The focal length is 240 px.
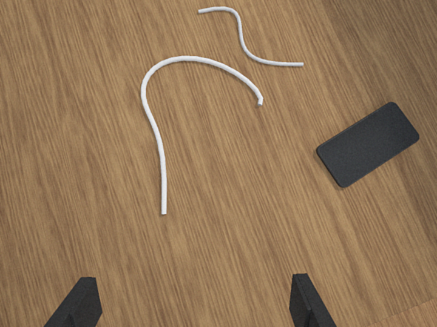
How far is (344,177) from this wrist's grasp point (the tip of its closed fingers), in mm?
303

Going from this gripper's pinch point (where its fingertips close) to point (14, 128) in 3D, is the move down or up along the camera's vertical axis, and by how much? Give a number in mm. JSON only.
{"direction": "up", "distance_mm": 113}

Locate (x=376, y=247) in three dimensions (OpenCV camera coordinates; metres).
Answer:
(0.221, 0.119, 0.343)

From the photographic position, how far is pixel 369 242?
13.55 inches

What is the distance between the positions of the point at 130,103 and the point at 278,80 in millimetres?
226

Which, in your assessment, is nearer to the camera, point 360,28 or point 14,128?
point 14,128

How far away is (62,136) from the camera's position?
353 millimetres

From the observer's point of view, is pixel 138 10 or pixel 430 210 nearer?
pixel 430 210

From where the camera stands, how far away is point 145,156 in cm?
35.2

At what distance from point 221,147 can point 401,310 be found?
0.332 m

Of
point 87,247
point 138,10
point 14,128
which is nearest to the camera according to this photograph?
point 87,247

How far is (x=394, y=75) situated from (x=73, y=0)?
519mm

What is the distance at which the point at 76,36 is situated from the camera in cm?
37.7

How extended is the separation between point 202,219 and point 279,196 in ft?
0.378

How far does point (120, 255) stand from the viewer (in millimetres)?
331

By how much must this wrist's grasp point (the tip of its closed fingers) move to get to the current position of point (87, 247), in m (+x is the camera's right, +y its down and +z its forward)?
(-0.166, 0.051, 0.215)

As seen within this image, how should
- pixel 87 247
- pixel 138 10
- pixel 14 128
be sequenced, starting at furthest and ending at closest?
pixel 138 10, pixel 14 128, pixel 87 247

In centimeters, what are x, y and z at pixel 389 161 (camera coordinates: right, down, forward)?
(25.3, -0.3, 36.3)

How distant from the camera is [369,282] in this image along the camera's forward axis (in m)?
0.336

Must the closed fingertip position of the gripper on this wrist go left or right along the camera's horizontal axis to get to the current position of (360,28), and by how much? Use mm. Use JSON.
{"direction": "right", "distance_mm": 240}

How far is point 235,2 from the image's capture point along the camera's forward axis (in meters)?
0.395

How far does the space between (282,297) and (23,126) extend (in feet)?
1.438

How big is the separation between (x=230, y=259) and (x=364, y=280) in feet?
0.610

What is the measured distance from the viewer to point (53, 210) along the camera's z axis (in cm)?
33.7

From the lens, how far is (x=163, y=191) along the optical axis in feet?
1.113

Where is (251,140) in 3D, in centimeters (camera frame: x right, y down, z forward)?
(5.0, -3.4, 36.1)
